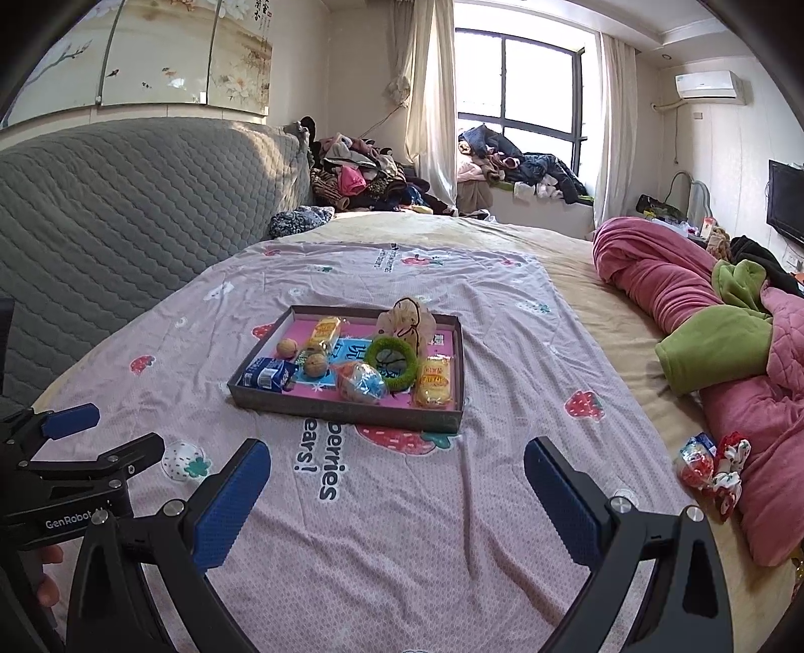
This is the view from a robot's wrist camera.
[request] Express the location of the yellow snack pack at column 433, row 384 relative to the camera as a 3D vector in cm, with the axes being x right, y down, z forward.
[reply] (4.2, 4.0, 36.9)
